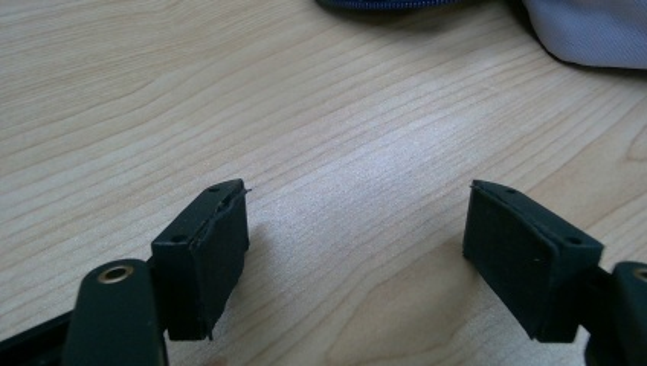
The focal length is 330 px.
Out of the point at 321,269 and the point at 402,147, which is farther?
the point at 402,147

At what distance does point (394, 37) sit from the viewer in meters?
0.16

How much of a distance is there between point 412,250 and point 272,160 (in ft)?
0.19

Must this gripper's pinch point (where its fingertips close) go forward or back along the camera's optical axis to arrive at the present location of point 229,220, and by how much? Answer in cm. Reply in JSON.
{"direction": "back", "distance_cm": 3.3}

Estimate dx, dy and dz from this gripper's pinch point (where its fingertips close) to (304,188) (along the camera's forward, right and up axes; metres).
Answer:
(0.004, -0.016, 0.006)

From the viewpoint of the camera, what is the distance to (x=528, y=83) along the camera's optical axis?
0.465ft

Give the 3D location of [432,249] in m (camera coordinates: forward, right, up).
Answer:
(0.107, 0.035, -0.021)

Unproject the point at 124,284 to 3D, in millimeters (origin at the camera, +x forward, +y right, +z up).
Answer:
(60, -36, -18)

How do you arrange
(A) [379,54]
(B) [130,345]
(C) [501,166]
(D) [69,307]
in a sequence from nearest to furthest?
(B) [130,345], (D) [69,307], (C) [501,166], (A) [379,54]

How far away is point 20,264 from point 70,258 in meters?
0.01

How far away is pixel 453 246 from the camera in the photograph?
108 mm

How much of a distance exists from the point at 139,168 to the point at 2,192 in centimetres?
4.8

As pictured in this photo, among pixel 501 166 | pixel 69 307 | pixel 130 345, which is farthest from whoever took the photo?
pixel 501 166

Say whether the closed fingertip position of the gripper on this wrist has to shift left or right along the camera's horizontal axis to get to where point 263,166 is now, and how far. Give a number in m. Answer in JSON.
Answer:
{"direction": "left", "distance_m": 0.032}

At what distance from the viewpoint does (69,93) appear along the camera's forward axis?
0.14 meters

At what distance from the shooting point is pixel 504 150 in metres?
0.12

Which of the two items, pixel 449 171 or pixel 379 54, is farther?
pixel 379 54

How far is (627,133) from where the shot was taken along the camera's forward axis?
128 mm

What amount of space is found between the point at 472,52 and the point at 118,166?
157mm

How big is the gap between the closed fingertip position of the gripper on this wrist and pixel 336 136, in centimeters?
3.0

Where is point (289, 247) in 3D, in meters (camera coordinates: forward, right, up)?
(0.108, -0.011, -0.021)

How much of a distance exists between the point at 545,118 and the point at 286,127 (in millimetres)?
104

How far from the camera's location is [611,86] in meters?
0.14

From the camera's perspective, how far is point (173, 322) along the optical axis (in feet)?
0.22

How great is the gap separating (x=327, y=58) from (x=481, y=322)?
0.12 metres

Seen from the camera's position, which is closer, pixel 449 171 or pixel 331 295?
pixel 331 295

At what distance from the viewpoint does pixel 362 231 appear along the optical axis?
0.11 m
